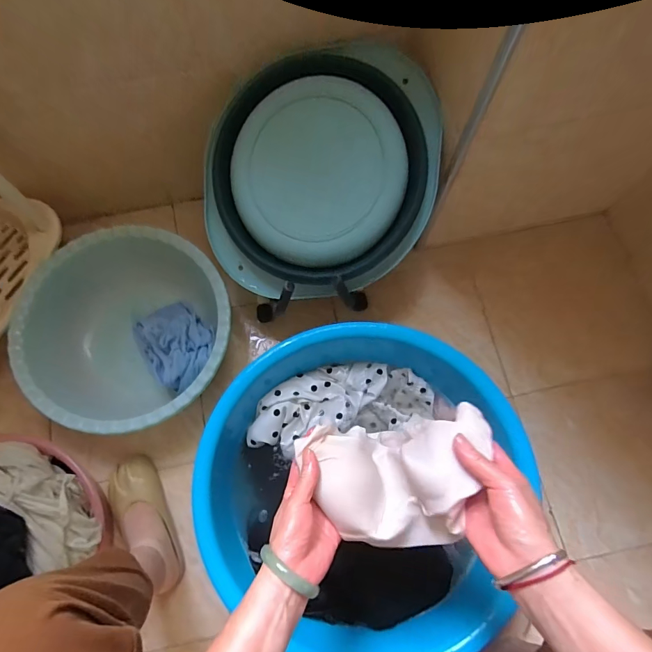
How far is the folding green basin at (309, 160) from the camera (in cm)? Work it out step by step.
Endpoints: (355, 42), (355, 310)
Actual size ≈ 43.7 cm
Apparent size = 310 - 42 = 268 px
Focal length ≈ 400 px
Depth = focal length · actual size / apparent size = 400 · 43.7 / 268 = 65.2 cm
